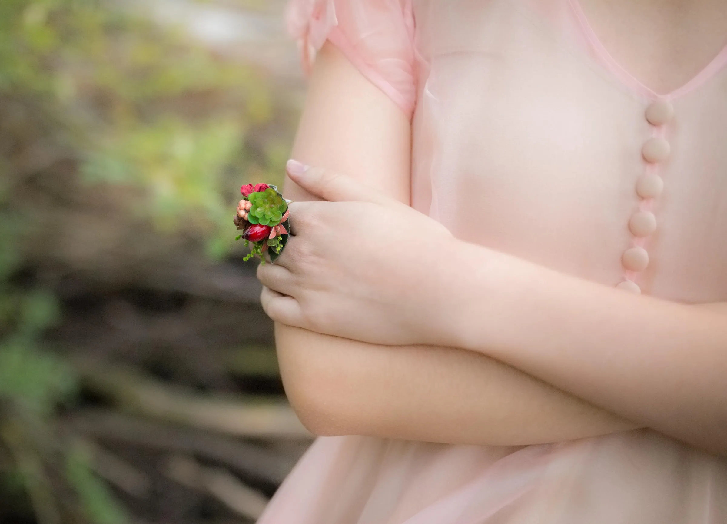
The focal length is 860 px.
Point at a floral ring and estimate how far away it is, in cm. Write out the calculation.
Position in the image: (262, 220)
Opposite edges: (259, 184), (264, 263)
Size in pixels = √((264 − 259)² + (263 − 184)²) = 79 px
Real size ≈ 4.0 cm
Depth = focal length × real size ÷ size in pixels = 860 × 4.0 ÷ 79 = 43.5 cm
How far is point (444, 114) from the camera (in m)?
0.440
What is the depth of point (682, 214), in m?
0.412
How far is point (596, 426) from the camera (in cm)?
41.9
